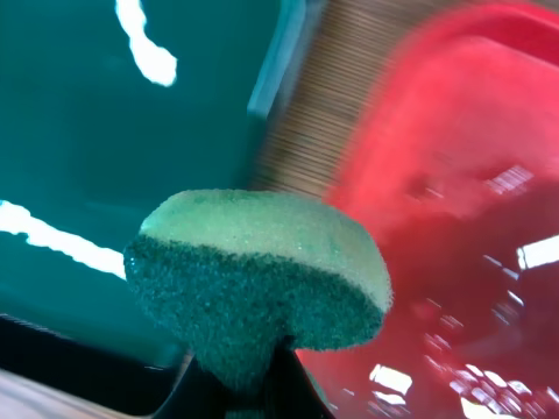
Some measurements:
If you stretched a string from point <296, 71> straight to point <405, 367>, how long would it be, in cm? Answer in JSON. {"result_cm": 19.9}
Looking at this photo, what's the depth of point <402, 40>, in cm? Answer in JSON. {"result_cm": 19.7}
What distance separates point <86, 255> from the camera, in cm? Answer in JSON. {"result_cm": 23.4}
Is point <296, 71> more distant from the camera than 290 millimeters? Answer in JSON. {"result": false}
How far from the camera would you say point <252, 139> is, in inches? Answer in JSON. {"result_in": 8.3}
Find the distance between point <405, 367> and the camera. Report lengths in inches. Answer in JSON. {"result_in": 10.0}
